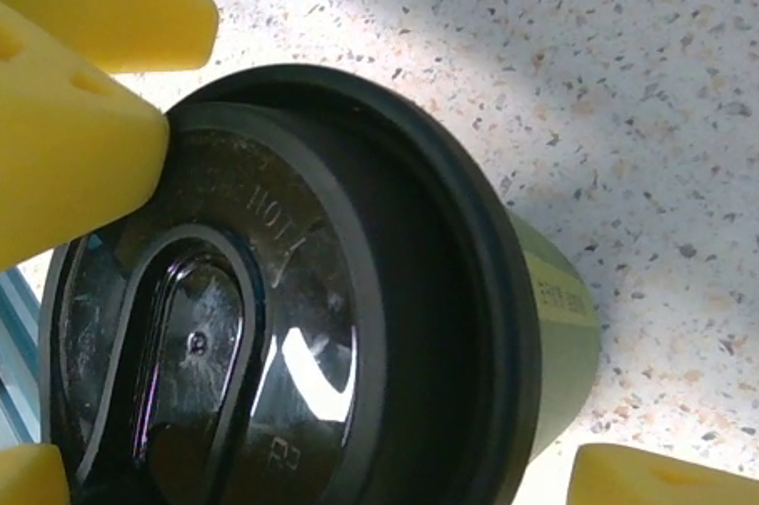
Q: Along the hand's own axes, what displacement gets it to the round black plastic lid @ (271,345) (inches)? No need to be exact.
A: 0 left / 1 up / 0 forward
